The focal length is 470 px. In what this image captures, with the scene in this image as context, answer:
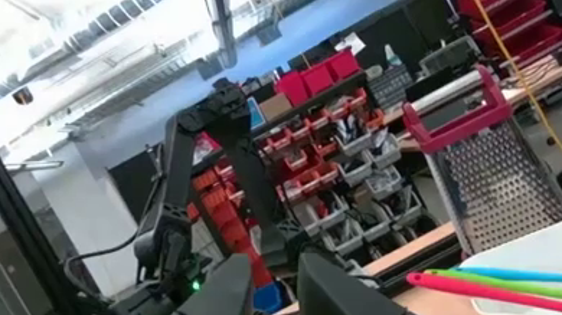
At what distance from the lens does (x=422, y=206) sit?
238.6cm

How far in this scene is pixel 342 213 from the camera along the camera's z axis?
2.385m

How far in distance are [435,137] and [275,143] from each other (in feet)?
5.775

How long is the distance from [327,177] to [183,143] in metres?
1.757

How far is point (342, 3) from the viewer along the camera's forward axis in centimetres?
495.1

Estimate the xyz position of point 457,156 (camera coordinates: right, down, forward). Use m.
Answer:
(0.229, 0.000, 0.642)

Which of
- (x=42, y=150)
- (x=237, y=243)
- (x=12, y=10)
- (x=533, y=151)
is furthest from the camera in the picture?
(x=42, y=150)

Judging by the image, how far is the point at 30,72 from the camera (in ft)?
12.849

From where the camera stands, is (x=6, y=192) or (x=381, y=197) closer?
(x=6, y=192)

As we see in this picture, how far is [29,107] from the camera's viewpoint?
14.034 ft

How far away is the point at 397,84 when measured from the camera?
4.695 meters

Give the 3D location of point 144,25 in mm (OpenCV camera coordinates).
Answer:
(-1273, -1230, 4313)

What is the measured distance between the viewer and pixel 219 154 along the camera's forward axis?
8.111ft

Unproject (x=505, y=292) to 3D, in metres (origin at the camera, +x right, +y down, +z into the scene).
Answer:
(0.208, 0.128, 0.452)

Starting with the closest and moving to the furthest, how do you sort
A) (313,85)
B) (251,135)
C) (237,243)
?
1. (251,135)
2. (313,85)
3. (237,243)

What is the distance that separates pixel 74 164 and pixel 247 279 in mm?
5157

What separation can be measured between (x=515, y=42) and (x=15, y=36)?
4073 mm

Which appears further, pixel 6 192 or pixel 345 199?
pixel 345 199

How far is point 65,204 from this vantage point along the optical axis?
185.48 inches

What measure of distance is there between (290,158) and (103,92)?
2.986 metres

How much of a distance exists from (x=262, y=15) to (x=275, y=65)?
52.2cm

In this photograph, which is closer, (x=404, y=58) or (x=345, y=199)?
(x=345, y=199)

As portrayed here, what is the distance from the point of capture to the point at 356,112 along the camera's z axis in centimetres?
239.3
